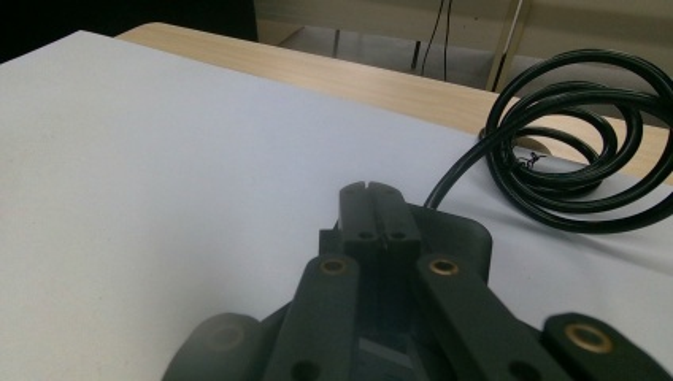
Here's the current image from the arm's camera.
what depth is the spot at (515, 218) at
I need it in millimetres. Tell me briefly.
The spot at (515, 218) appears at a camera distance of 208 millimetres.

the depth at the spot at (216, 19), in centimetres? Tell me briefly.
From the lens, the spot at (216, 19) is about 102.5 centimetres away.

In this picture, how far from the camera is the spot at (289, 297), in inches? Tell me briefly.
The depth of the spot at (289, 297) is 7.0 inches.

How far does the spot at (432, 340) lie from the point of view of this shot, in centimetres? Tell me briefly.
The z-distance from the camera to the spot at (432, 340) is 6.6 centimetres.

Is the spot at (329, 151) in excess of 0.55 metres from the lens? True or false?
False

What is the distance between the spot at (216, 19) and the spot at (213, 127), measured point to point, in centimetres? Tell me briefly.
Measured in 3D, the distance from the spot at (216, 19) to the spot at (213, 127) is 90.6 centimetres.

